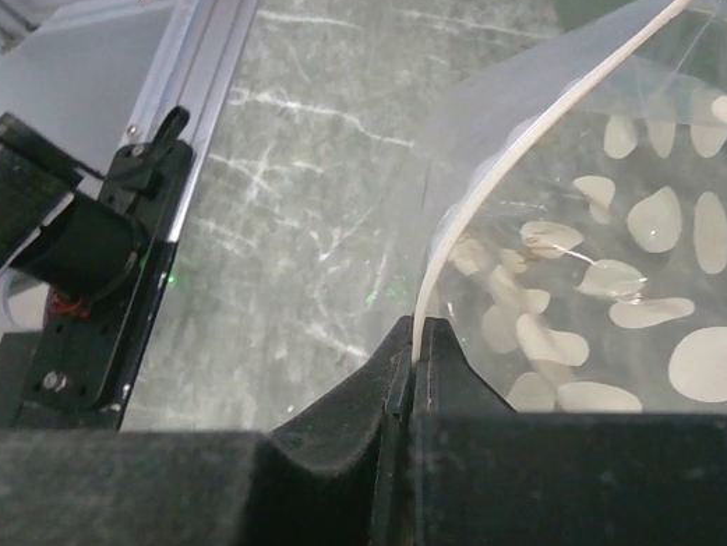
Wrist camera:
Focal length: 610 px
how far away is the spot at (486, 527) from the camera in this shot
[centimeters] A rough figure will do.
3
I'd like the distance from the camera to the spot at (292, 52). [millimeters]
480
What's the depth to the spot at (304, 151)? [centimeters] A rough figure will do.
43
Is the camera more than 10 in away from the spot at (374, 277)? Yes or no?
Yes.
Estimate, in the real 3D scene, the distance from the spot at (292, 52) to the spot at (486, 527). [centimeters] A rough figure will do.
49
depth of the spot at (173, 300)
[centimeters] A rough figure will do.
42
